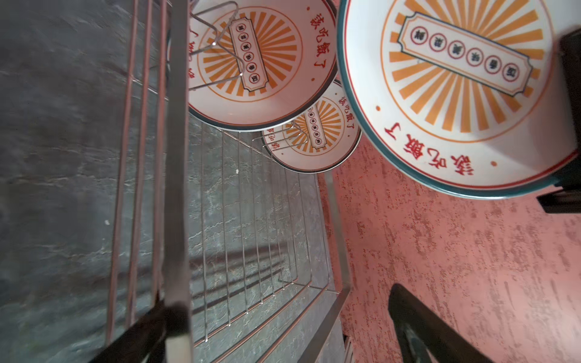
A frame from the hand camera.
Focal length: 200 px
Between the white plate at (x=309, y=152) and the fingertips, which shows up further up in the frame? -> In the frame, the white plate at (x=309, y=152) appears further up.
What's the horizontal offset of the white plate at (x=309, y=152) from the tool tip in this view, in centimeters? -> Best guess: 3.8 centimeters to the right.
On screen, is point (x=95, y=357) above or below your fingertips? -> In the frame, point (x=95, y=357) is below the fingertips.
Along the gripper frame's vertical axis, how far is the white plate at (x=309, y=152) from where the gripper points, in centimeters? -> Move 3.3 centimeters down.
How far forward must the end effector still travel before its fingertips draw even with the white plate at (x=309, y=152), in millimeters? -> Around 278 millimeters to go.
